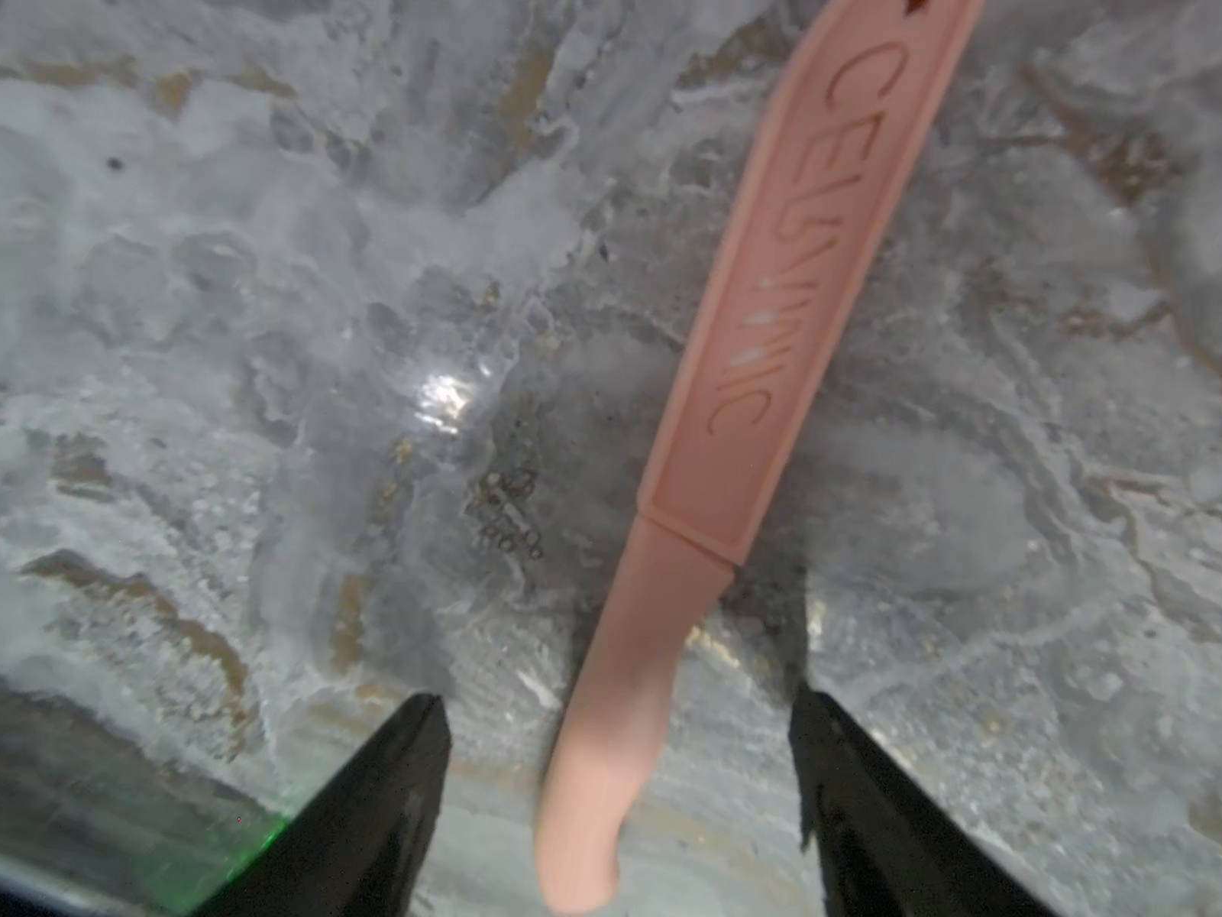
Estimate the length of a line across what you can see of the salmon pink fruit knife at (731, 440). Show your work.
True size ≈ 2.0 cm
Endpoints: (665, 412), (785, 463)
Apparent size = √((785 − 665)² + (463 − 412)²) = 130 px
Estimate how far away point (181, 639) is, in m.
0.10
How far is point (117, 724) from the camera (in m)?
0.11
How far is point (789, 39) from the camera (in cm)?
6.6
